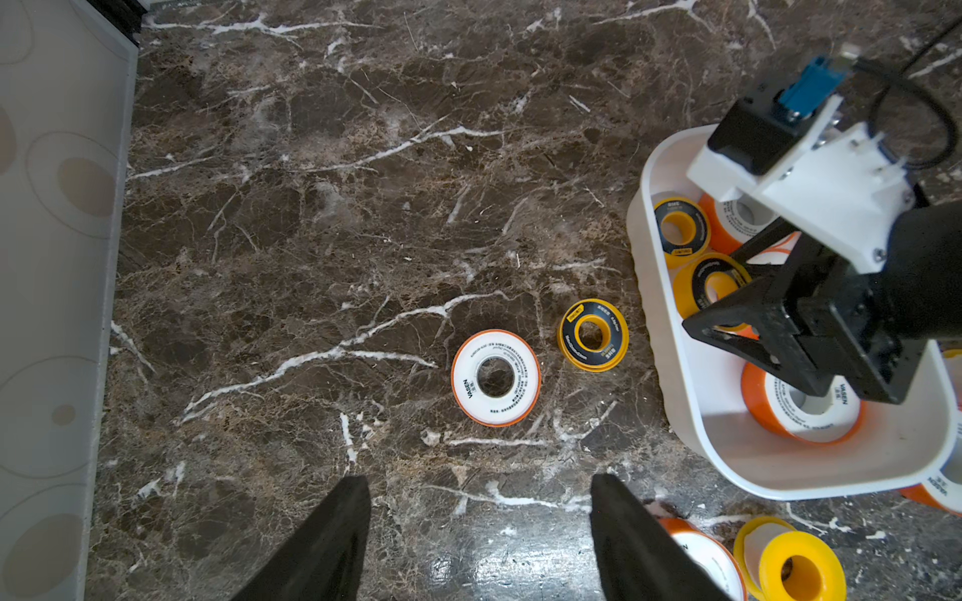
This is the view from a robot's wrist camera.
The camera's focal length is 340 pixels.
(1) Would swinging the camera left bring the white plastic rounded storage box at (716,428) closer to the middle of the image?
Solution: no
(2) If a vertical line through the gripper splits the frame and I delete the piece lacking the yellow dark-faced spool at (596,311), is it the right or left piece that gets deleted?
Solution: left
(3) To get closer to the yellow dark-faced spool, which way should the gripper slide sideways in the camera's view, right or left?
Solution: right
